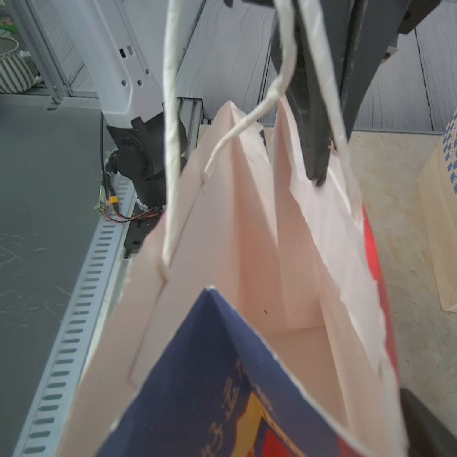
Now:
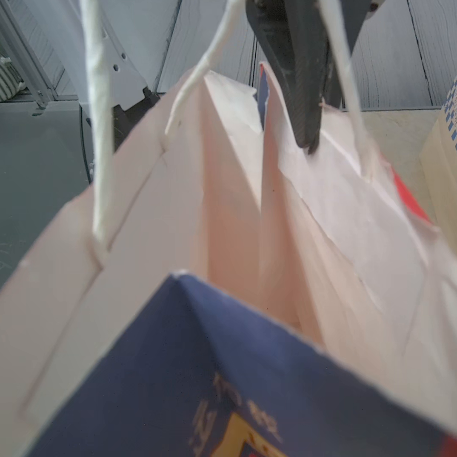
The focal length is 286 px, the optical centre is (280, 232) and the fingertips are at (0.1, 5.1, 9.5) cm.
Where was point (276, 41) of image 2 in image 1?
[295, 82]
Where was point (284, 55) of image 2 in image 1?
[301, 96]
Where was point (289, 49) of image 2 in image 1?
[306, 90]
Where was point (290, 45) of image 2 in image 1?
[306, 87]
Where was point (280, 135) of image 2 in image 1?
[293, 163]
